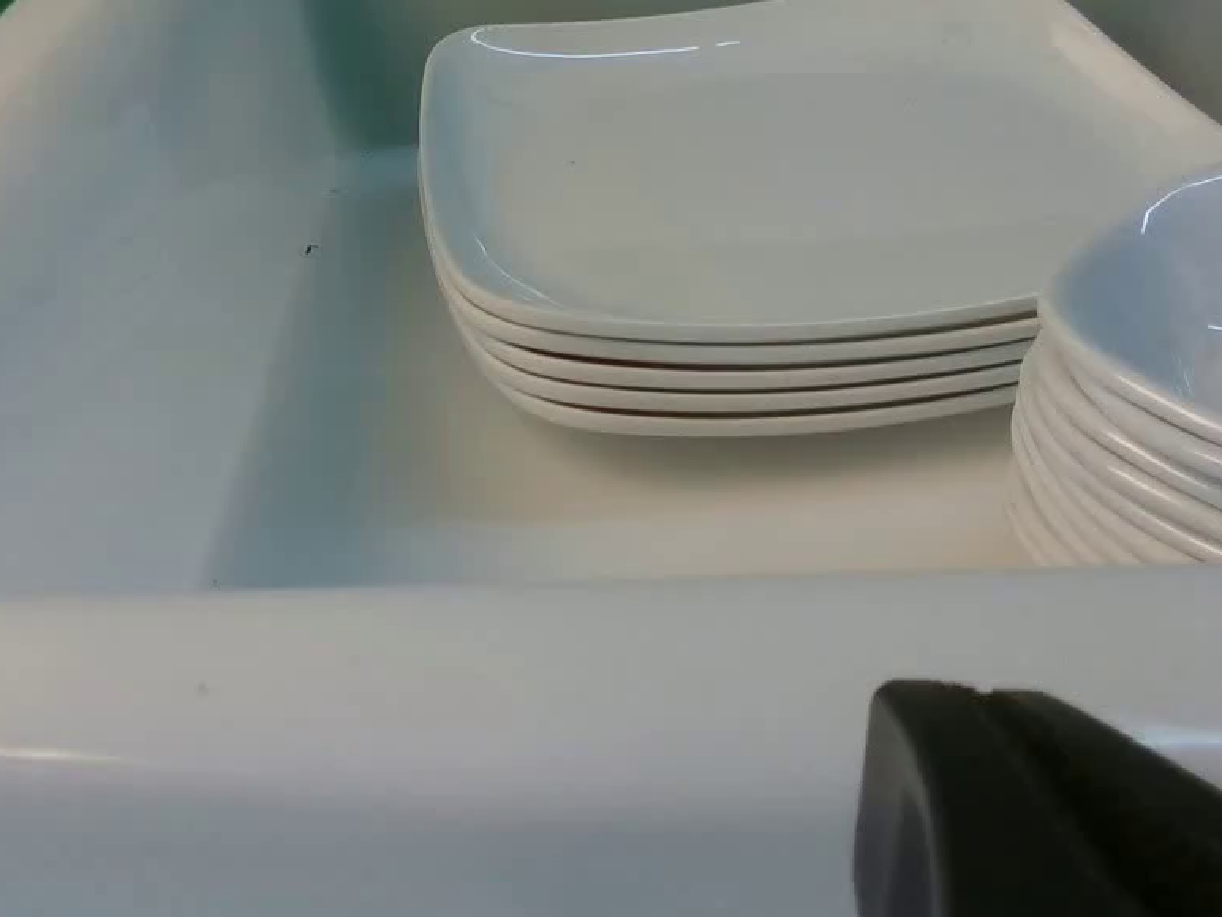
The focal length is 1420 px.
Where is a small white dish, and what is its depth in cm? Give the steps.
Location: (819, 165)
Opposite edges: (426, 215), (1198, 112)
Span in the image = sqrt((1198 - 426)^2 + (215 - 112)^2) = 779 px
Physical span ≈ 23.5 cm
Depth = focal length * physical span / span in the image = 1420 * 23.5 / 779 = 42.8 cm
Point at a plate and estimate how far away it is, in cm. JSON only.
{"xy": [897, 415], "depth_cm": 37.3}
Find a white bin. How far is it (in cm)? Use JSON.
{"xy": [152, 528], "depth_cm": 35.6}
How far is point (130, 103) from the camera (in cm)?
38.3
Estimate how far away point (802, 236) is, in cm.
43.0
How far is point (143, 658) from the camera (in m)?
0.161
